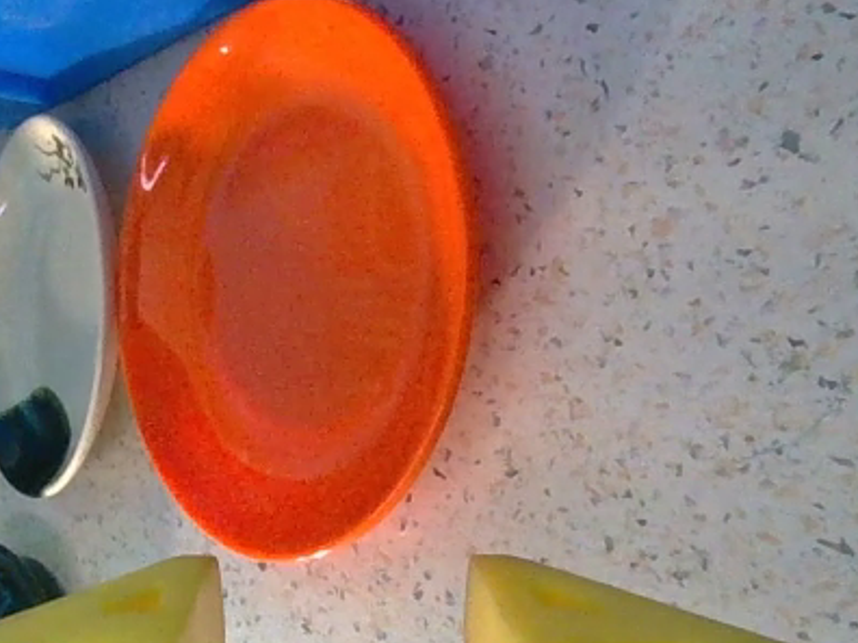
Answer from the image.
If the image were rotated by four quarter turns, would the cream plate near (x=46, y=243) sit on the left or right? Left.
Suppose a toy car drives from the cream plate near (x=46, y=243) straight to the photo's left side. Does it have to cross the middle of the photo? No.
